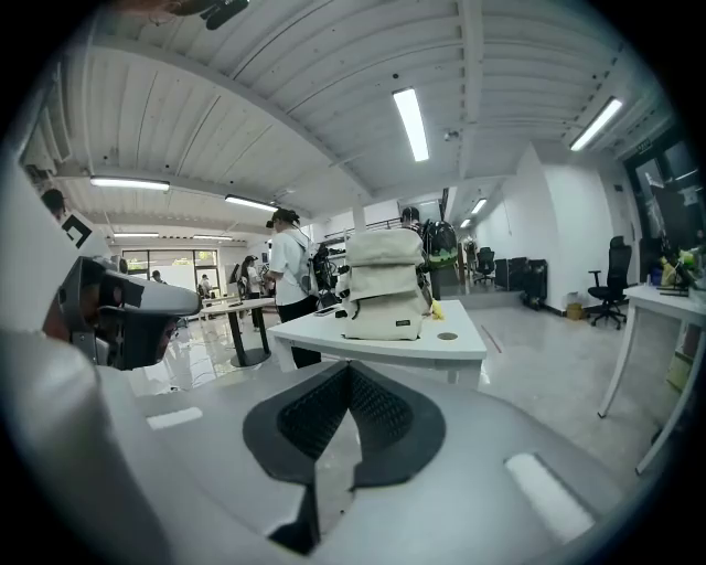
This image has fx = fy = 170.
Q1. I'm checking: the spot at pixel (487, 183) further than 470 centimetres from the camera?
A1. no

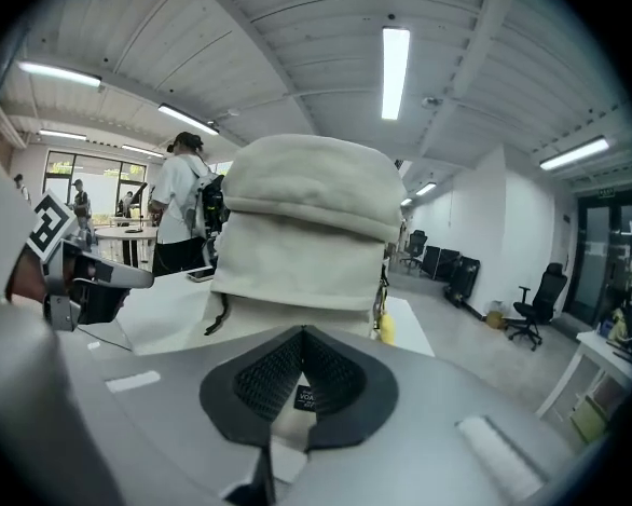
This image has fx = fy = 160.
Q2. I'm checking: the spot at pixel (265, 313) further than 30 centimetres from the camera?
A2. no

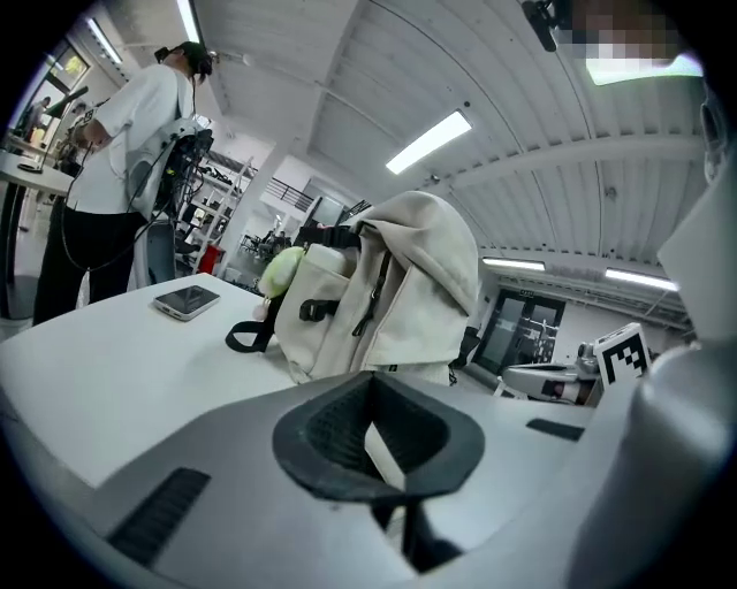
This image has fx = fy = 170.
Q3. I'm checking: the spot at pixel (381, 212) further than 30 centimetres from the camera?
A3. no

